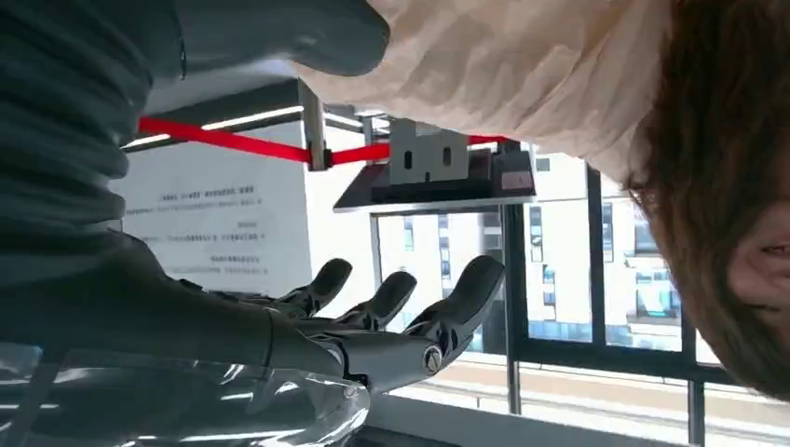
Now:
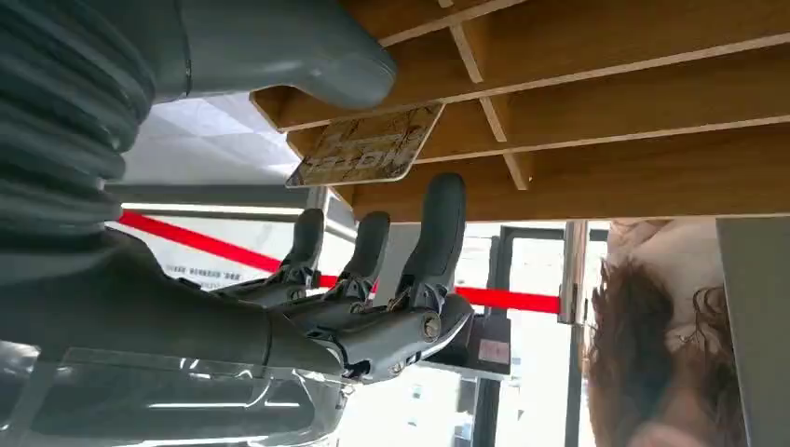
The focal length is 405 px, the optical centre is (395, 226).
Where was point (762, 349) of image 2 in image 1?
out of view
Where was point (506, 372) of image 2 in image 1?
[531, 193]
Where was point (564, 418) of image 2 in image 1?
[588, 255]
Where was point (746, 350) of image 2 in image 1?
out of view
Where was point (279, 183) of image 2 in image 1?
[267, 84]
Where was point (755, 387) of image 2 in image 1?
out of view
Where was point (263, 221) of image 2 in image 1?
[261, 127]
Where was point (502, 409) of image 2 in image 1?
[529, 258]
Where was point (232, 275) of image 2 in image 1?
[247, 187]
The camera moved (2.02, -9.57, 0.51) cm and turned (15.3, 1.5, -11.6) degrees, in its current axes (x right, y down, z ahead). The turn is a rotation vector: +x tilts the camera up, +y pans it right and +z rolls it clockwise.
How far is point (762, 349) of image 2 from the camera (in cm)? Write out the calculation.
Same point in image 1: out of view, so can't triangulate
Depth: about 18.4 cm
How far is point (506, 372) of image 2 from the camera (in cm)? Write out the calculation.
Same point in image 1: (531, 193)
Lens distortion: small
With the camera's turn undone = (531, 193) rotated by (-15.3, -1.5, 11.6) degrees = (515, 329)
Shift in y = 329 - 372 = -43 px
Pixels from centre = 329 - 226 = 103 px
Depth = (focal length * move down - pixels from centre * move ahead) / shift = (405 * (-9.57) - 103 * 0.51) / (-43) = (-3875.85 - 52.53) / (-43) = -3928.38 / (-43) = 91.4 cm
